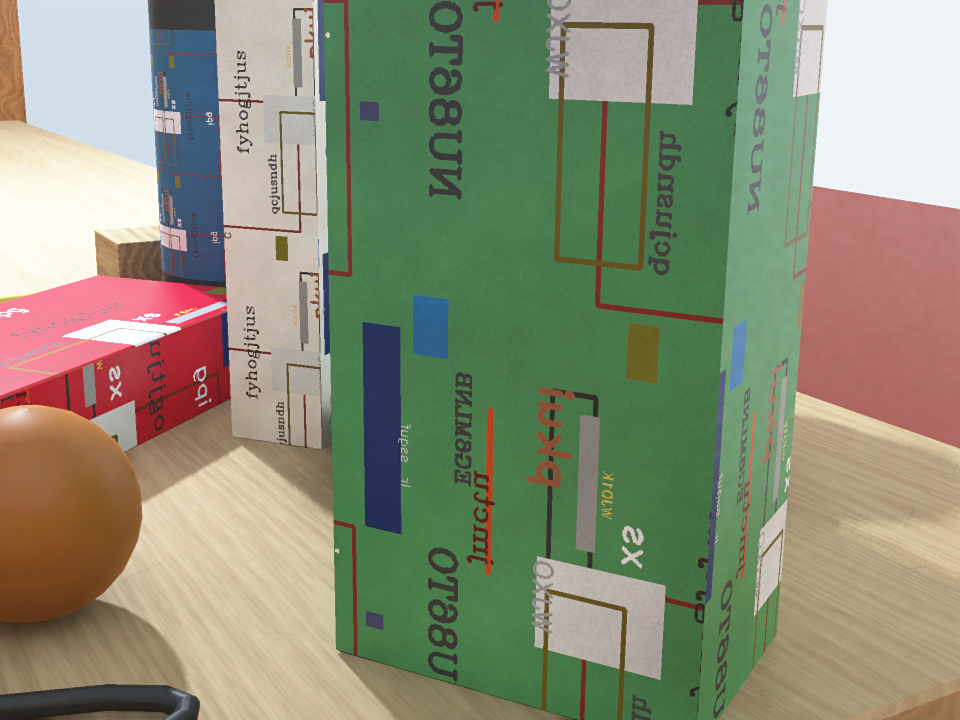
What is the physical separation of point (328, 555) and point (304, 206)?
134mm

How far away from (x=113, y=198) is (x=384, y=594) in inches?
34.67

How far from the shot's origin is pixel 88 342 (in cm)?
46.6

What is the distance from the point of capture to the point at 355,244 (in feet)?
0.950

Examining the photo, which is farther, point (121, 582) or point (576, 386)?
point (121, 582)

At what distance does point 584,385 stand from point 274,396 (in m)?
0.225

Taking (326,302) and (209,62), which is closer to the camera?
(326,302)

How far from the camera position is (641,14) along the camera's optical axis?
0.805 ft

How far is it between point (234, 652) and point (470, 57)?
160 millimetres

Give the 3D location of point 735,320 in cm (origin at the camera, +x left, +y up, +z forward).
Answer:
(-5.2, 0.8, 25.9)

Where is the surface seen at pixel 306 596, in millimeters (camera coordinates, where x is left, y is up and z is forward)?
(48, -66, 351)

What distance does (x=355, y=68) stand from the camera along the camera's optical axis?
27.9 cm

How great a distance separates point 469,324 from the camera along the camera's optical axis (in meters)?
0.280

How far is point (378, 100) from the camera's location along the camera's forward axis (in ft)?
0.913

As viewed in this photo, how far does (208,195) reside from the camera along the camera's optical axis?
0.562 meters

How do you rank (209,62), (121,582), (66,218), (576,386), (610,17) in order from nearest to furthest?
(610,17), (576,386), (121,582), (209,62), (66,218)

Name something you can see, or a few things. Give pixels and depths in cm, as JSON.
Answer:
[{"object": "ball", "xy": [61, 512], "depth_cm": 31.0}]

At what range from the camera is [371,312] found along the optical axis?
29.2 centimetres
